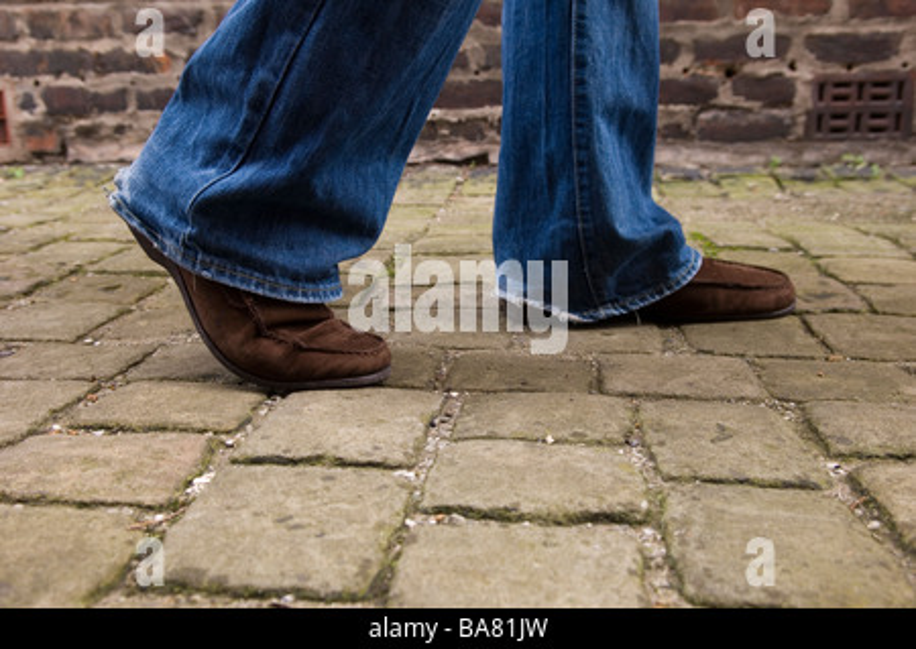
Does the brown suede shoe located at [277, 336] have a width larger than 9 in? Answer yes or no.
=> no
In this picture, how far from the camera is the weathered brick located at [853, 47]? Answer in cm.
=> 304.0 cm
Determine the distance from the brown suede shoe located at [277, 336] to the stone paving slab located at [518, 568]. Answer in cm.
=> 45.1 cm
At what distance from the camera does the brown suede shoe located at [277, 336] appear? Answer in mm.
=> 1461 mm
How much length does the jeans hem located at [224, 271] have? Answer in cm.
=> 24.9 cm
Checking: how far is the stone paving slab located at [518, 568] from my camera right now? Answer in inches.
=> 44.1 in
